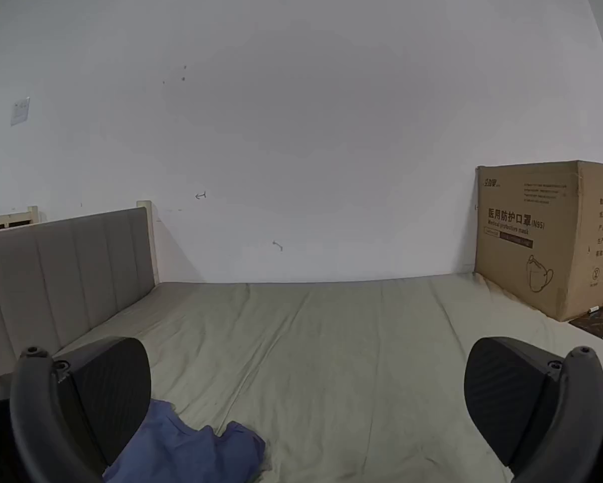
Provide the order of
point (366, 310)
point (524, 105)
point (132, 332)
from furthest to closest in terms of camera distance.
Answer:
point (524, 105), point (366, 310), point (132, 332)

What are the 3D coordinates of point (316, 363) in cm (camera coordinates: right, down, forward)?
(3.4, 29.1, 64.2)

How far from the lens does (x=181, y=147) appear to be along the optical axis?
1141 millimetres

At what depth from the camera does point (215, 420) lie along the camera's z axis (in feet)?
1.489

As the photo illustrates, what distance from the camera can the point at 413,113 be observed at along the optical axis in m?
1.087

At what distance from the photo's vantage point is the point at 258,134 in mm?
1126

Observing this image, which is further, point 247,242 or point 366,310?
point 247,242

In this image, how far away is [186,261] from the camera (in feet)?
4.064

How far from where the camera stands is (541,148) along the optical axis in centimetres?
107.5

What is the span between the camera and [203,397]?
1.684ft

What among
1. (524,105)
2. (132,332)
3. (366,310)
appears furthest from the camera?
(524,105)

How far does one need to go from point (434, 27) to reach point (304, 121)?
0.802m

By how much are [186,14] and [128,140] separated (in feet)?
2.231

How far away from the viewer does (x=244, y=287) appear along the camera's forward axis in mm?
1178

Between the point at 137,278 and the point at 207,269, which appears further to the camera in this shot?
the point at 207,269

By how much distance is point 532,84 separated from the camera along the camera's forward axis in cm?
99.8

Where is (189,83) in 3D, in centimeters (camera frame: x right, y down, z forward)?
(-51.1, -69.5, 108.1)

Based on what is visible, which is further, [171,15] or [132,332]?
[171,15]

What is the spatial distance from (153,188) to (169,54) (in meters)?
0.646

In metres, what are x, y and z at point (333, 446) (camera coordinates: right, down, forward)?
(0.051, 0.341, 0.396)

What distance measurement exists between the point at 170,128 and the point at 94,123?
47.9 cm

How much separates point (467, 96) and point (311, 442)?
1402 millimetres

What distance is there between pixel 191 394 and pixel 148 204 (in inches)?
36.75
